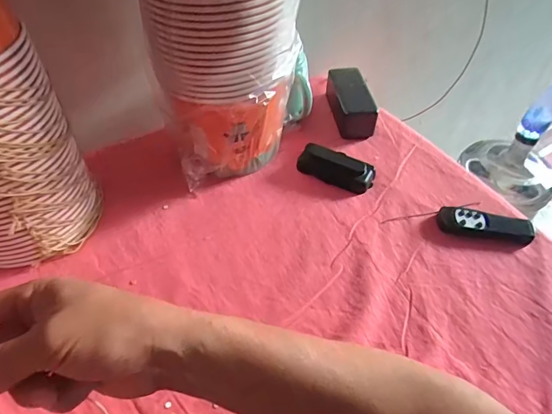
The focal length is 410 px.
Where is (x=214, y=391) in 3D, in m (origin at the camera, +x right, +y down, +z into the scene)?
(-0.041, 0.125, 0.280)

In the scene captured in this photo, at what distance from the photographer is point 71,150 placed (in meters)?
0.467

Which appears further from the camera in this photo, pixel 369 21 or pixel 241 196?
pixel 369 21

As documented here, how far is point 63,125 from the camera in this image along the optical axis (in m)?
0.453

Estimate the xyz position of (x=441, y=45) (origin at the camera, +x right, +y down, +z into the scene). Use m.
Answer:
(0.386, -0.377, 0.964)

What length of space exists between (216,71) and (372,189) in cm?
26.7

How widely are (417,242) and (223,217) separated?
0.246 meters

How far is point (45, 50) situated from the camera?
0.521 metres

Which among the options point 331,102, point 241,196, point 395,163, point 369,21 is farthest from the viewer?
point 369,21

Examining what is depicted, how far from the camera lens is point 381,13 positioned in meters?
1.035

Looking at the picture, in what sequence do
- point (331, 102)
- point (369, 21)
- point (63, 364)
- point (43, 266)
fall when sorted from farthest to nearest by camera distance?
point (369, 21)
point (331, 102)
point (43, 266)
point (63, 364)

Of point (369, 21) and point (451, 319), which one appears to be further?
point (369, 21)

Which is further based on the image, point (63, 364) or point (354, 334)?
point (354, 334)

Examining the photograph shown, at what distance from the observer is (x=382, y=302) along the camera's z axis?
459 millimetres

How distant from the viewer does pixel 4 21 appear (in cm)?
36.5

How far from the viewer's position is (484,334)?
1.449 feet

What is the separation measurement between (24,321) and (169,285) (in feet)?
0.656

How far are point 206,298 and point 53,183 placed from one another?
0.675ft

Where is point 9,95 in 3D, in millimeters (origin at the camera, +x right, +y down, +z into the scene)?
(-237, -99, 368)

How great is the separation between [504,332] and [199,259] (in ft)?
1.135

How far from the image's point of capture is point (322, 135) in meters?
0.643

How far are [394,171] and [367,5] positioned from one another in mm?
657

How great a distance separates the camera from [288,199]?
0.560 metres
